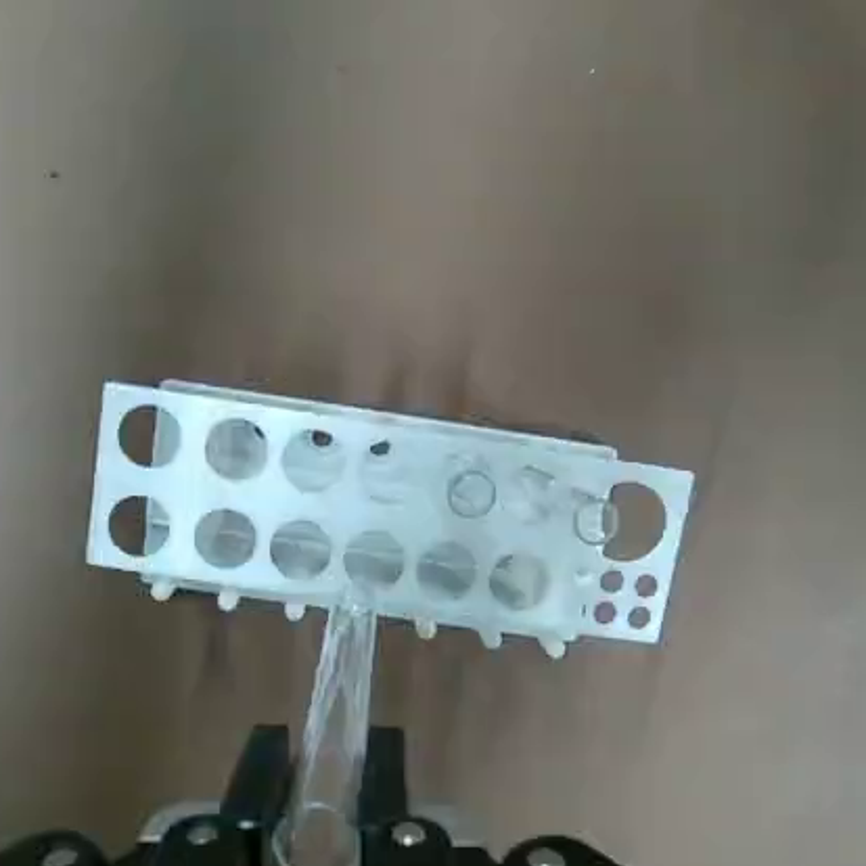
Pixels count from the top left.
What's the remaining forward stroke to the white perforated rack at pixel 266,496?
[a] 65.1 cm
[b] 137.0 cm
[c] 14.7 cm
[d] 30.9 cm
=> c
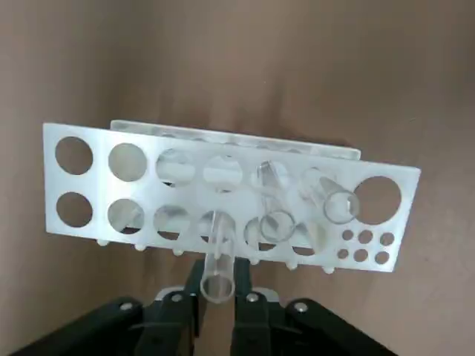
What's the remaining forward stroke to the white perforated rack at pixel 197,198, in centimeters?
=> 1.8 cm.
